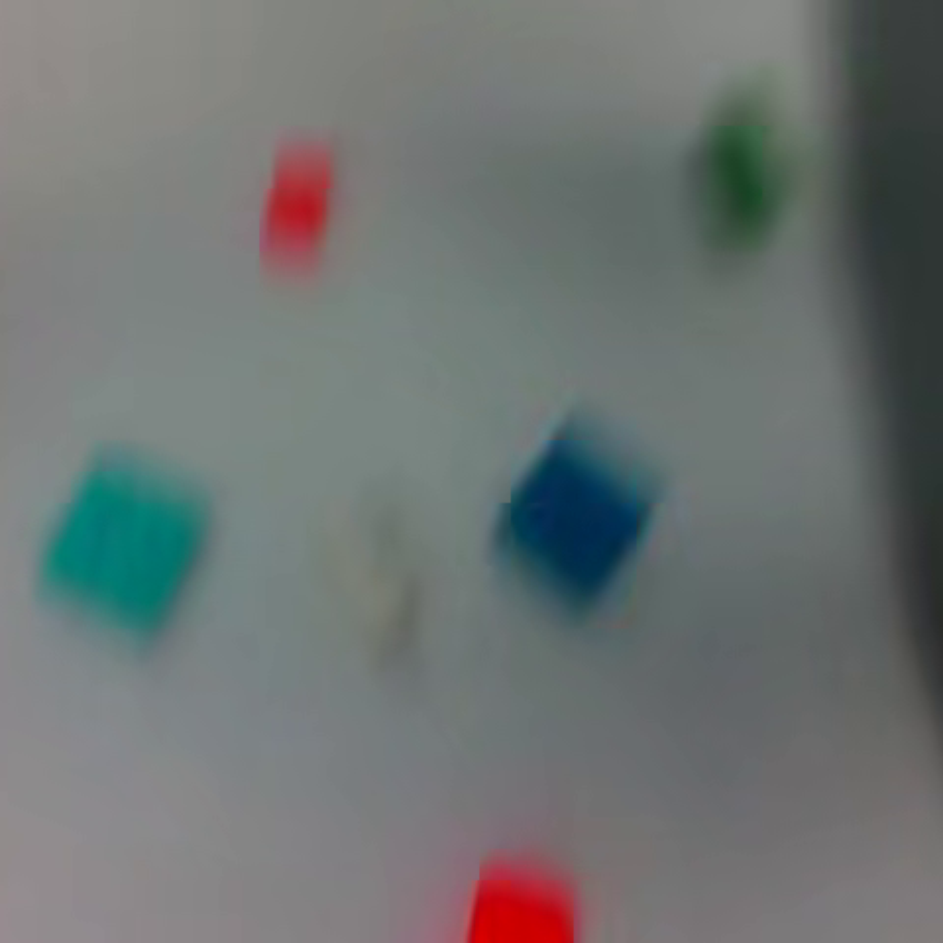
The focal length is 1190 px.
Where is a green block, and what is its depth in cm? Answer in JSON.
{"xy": [130, 535], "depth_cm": 28.0}
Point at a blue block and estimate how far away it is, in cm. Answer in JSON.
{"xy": [578, 509], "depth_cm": 29.0}
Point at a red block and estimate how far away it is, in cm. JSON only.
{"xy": [523, 904], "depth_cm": 26.3}
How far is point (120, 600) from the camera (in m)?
0.28
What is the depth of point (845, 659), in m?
0.29
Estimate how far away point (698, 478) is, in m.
0.30
